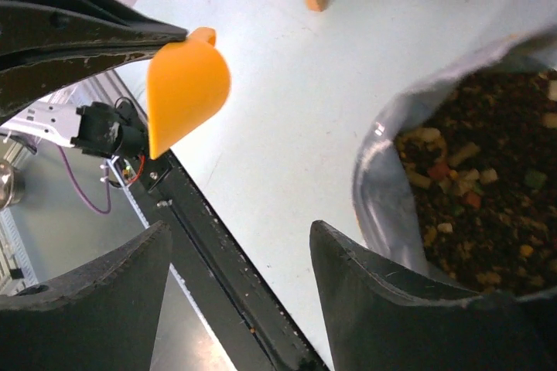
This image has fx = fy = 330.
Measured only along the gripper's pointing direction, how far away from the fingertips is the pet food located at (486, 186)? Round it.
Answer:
Roughly 10 centimetres.
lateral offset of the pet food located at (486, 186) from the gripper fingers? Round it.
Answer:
Right 21 centimetres.
